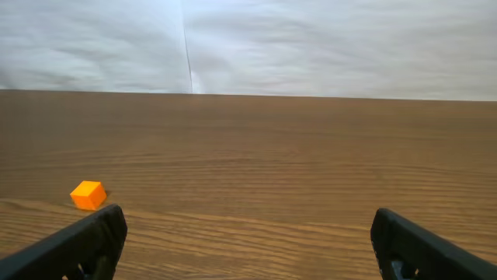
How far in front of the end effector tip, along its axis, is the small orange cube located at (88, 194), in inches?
6.8 in
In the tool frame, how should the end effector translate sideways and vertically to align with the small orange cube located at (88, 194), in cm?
left: 20.5 cm, down: 13.7 cm
